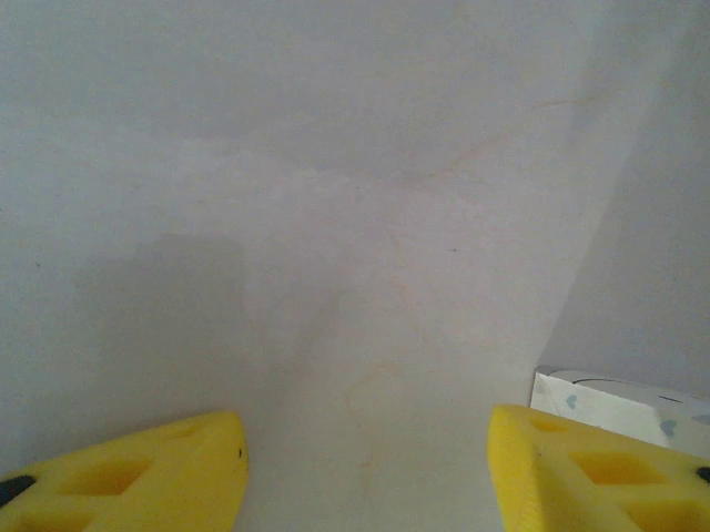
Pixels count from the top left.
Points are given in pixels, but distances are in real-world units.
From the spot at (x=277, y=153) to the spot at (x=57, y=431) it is 7 centimeters.
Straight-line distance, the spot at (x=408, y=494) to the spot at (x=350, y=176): 8 centimeters.
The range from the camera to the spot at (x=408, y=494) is 10 centimeters.
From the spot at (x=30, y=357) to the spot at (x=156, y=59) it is 6 centimeters.
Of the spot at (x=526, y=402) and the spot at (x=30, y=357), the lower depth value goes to the spot at (x=30, y=357).
